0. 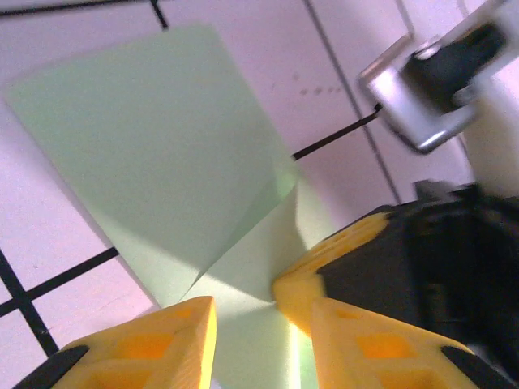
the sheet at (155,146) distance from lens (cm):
14
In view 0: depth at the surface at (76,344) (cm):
7
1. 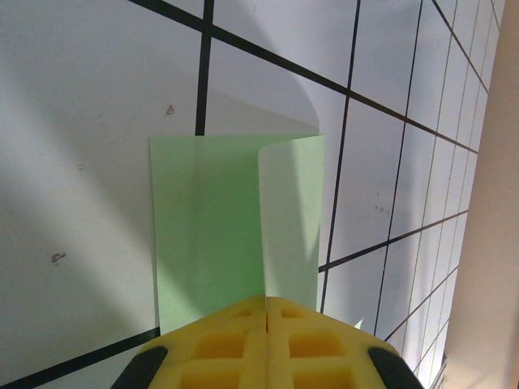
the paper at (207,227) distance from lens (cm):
11
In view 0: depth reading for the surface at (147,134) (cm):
14
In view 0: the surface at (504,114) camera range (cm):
10
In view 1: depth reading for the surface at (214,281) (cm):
12
